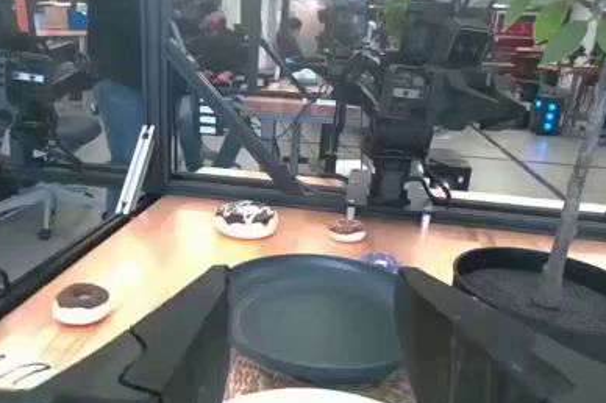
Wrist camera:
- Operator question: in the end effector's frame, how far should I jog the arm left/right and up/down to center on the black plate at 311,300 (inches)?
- Go 1.4in right and 7.3in down.
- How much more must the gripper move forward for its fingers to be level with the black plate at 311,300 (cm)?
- About 32.2cm, forward only.
